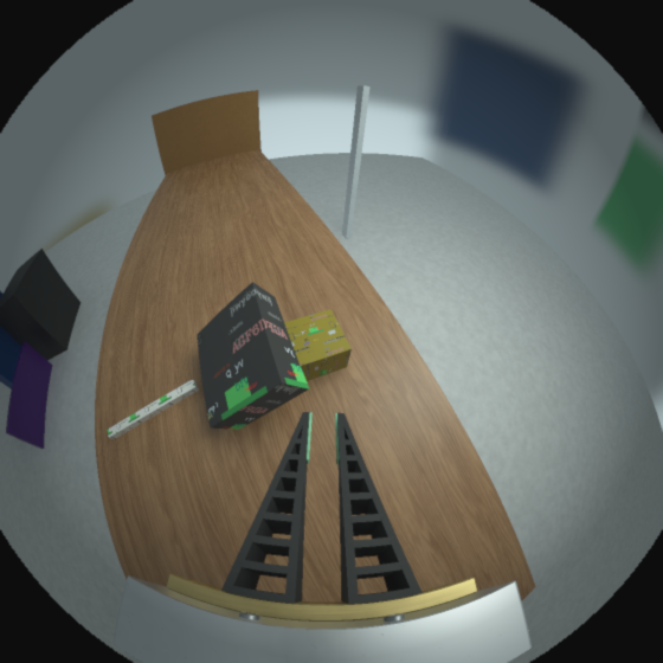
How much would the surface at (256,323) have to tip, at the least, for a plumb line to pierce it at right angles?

32°

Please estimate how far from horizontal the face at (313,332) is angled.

0°

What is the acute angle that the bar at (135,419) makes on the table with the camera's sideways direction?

36°

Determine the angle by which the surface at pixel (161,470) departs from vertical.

90°

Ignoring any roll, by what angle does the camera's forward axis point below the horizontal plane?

55°

